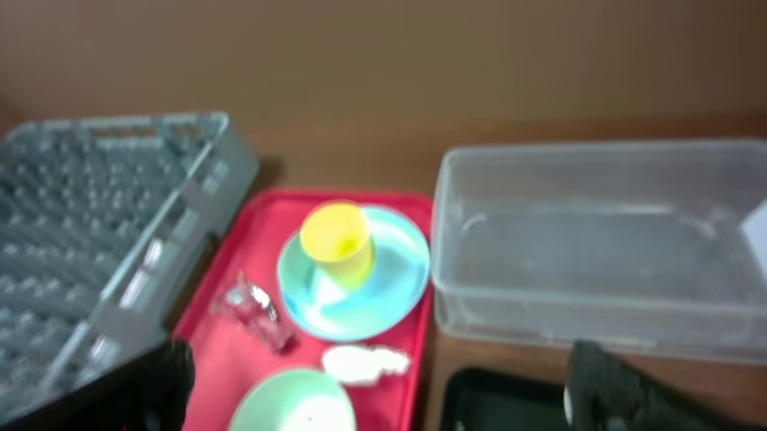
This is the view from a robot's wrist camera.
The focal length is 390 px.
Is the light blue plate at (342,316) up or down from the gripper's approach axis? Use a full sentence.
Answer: For pointing at the light blue plate at (342,316), the required vertical shift in gripper coordinates is down.
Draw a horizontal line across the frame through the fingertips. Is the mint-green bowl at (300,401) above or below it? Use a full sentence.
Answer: In the frame, the mint-green bowl at (300,401) is below the fingertips.
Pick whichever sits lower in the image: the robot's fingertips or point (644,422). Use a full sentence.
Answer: In the image, point (644,422) appears lower than the robot's fingertips.
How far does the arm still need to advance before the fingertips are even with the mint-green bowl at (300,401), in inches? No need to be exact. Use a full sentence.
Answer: The forward offset of the mint-green bowl at (300,401) from the gripper's fingertips along the tool axis is 8 inches.
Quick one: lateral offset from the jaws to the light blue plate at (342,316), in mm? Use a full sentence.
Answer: The left/right gap between the gripper fingers and the light blue plate at (342,316) measures 46 millimeters left.
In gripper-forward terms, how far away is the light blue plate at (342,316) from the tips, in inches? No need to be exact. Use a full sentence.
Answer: The light blue plate at (342,316) lies ahead of the gripper tips, along the gripper axis, by 11 inches.
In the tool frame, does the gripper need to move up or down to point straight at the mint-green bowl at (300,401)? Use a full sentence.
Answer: In the gripper frame, the vertical direction toward the mint-green bowl at (300,401) is down.
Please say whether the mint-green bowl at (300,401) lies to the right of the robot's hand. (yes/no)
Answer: No.
